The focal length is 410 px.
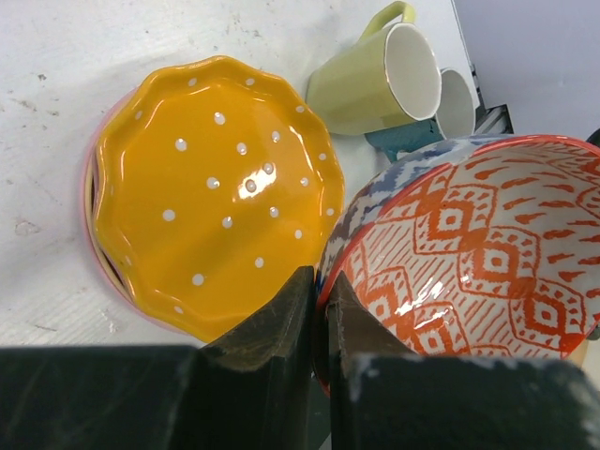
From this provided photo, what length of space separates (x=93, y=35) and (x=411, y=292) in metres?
0.271

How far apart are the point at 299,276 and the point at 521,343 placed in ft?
0.342

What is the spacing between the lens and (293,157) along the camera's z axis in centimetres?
33.5

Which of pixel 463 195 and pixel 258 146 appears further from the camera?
pixel 258 146

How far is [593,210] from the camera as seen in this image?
5.18 inches

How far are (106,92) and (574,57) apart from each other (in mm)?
654

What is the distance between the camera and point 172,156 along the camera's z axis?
27.0cm

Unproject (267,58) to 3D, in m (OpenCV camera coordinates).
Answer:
(-0.029, -0.154, 0.381)

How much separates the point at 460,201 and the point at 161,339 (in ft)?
0.811

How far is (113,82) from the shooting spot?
296mm

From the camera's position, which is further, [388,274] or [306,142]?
[306,142]

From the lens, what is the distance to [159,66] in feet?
1.041

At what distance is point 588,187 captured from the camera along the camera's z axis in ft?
0.414

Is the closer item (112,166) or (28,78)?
(112,166)

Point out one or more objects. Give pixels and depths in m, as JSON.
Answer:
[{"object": "blue-white patterned bowl", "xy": [496, 244], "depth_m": 0.165}, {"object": "pale-yellow mug", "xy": [374, 79], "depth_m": 0.325}]

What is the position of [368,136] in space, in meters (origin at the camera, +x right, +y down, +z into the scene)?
(0.080, -0.101, 0.461)

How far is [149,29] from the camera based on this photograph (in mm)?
313

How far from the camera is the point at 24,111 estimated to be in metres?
0.263
